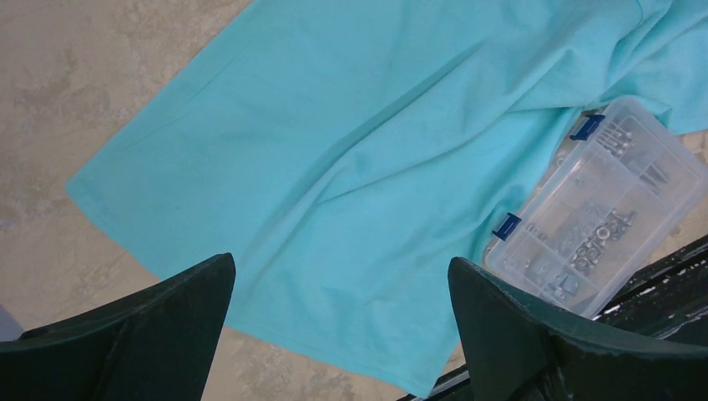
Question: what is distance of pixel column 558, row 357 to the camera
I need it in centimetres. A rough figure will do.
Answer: I'd estimate 7 centimetres.

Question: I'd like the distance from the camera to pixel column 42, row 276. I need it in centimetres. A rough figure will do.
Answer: About 35 centimetres.

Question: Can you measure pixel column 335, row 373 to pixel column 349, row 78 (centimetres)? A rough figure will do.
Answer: Best guess: 32 centimetres.

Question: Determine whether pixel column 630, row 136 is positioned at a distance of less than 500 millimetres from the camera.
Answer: yes

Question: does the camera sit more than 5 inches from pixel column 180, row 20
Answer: yes

